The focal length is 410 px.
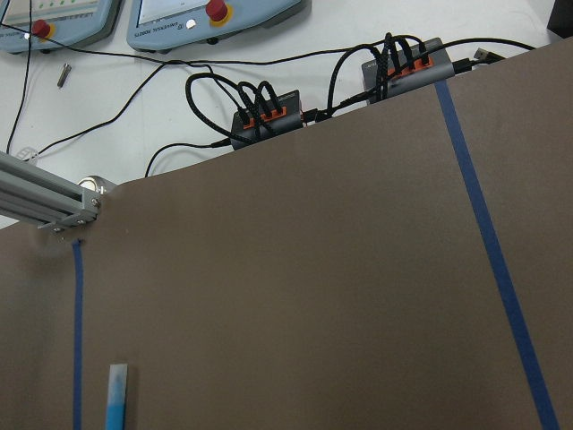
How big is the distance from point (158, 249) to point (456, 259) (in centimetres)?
28.2

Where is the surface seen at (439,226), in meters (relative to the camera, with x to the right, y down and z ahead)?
(0.123, 0.010, 0.334)

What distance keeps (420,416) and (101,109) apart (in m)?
0.625

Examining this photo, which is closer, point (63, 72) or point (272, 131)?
point (272, 131)

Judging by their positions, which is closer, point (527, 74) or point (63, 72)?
point (527, 74)

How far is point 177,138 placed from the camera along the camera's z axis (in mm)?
595

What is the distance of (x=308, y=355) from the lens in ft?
1.119

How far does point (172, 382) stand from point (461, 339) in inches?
9.89

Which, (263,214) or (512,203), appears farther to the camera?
(263,214)

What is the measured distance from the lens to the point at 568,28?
0.432 m

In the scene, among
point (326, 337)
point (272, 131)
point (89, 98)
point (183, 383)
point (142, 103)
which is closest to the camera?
point (326, 337)

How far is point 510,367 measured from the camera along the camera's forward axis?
29.0 cm

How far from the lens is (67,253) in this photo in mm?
461

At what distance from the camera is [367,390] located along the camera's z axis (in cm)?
31.8

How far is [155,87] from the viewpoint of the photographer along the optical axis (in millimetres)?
639

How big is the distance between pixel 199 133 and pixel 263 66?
5.09 inches

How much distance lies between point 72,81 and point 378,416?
0.704 meters

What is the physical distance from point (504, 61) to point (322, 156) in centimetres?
17.4

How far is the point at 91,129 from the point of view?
2.173 ft

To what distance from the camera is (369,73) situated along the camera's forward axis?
1.587ft

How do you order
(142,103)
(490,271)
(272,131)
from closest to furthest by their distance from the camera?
(490,271), (272,131), (142,103)

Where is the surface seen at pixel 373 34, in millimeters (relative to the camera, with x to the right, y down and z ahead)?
(112, -230, 530)

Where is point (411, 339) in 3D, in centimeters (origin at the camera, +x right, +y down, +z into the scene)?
(9.6, 9.7, 31.7)
